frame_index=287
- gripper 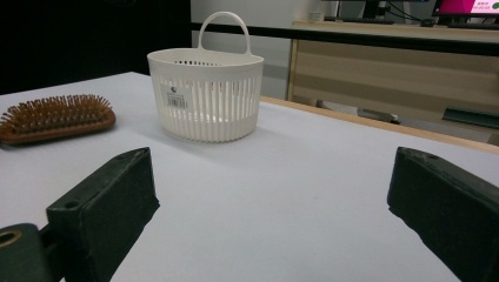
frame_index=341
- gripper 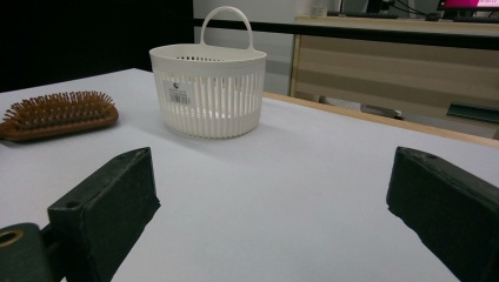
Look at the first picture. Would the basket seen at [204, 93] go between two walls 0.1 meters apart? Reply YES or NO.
NO
